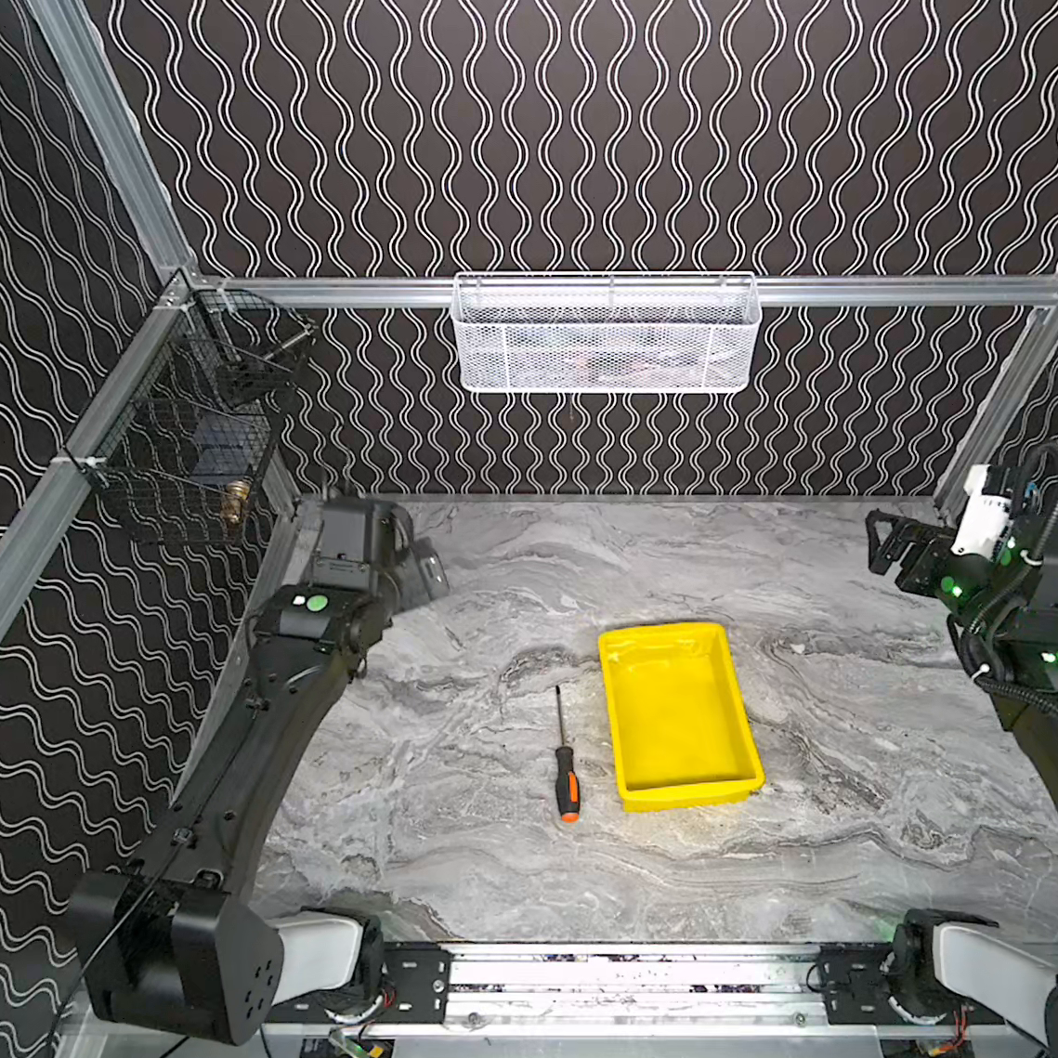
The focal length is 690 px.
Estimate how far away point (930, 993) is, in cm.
69.2
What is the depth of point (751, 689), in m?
0.994
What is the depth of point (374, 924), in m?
0.690
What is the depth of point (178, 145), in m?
0.830
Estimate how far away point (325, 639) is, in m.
0.524
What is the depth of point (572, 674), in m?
1.014
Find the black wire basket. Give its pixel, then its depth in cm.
(186, 450), 95.8 cm
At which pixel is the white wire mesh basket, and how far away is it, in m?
(628, 333), 0.616 m
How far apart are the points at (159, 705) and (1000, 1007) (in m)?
0.974
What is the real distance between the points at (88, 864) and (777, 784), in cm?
81.9
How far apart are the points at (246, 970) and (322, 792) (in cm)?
49.5
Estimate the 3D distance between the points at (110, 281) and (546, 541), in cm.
68.3
